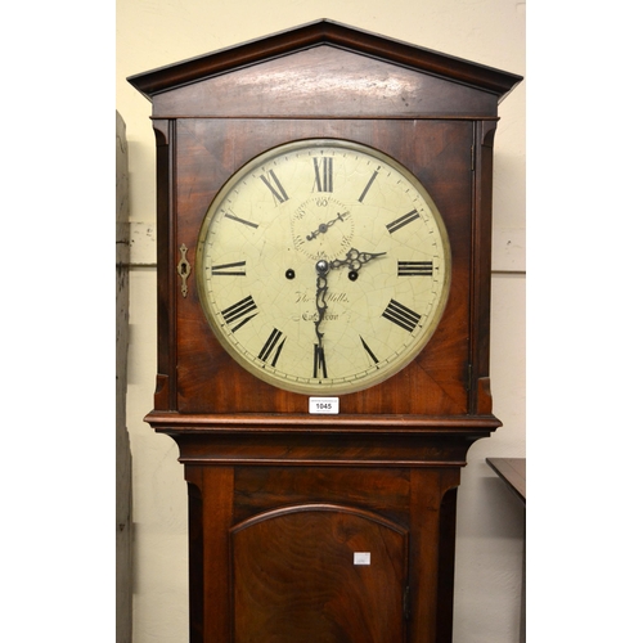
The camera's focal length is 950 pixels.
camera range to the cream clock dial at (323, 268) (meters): 1.18
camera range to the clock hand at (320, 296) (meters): 1.18
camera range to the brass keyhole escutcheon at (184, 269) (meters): 1.18
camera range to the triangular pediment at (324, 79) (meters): 1.18
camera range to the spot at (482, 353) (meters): 1.18
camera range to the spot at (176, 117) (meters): 1.18
